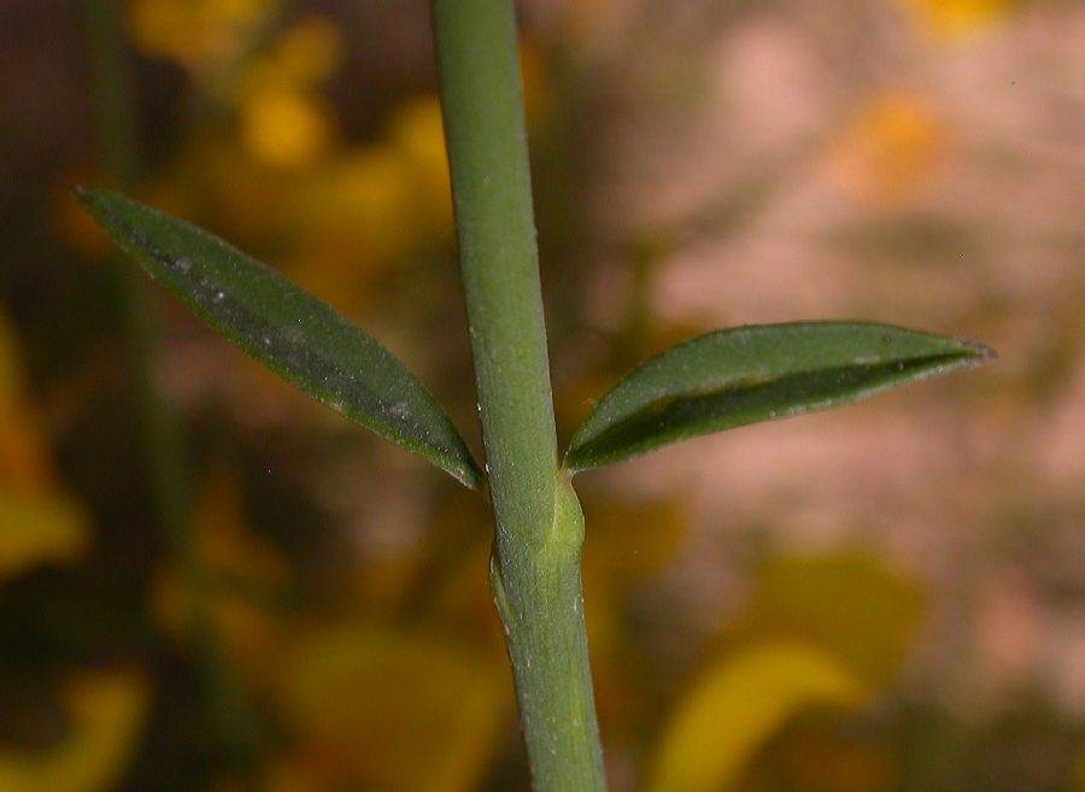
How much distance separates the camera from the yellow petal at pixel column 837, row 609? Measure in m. 0.110 metres
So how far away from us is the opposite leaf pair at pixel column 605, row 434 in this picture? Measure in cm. 6.0 centimetres
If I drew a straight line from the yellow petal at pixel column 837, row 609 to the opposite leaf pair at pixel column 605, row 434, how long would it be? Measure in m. 0.053 metres
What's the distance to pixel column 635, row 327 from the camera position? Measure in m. 0.112 metres
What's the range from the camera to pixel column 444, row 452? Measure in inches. 2.4 inches
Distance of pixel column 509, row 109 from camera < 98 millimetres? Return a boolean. true
